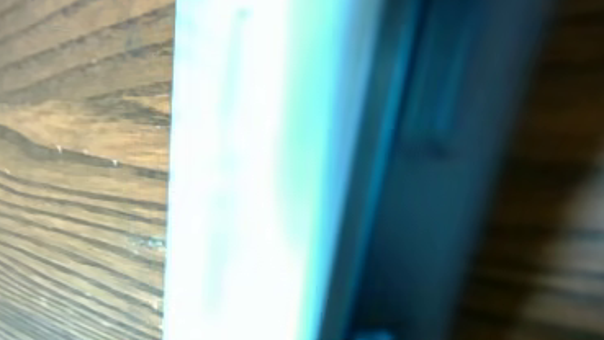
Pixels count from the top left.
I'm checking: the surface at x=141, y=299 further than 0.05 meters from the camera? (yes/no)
Yes

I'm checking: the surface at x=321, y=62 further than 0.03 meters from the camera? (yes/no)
Yes

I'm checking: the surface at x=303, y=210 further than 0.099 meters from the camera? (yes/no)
No

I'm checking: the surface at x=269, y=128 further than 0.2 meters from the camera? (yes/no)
No

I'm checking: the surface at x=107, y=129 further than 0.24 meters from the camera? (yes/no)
No

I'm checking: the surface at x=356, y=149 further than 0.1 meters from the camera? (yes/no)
No

